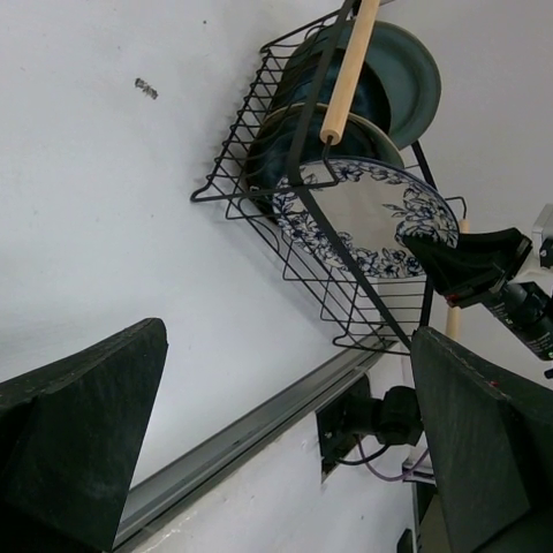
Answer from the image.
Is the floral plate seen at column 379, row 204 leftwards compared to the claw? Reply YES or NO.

NO

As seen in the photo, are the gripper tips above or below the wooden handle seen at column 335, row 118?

below

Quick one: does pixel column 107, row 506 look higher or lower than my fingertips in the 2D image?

lower

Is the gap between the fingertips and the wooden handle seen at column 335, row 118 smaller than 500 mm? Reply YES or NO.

YES

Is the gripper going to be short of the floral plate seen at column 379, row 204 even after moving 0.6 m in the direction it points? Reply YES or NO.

NO

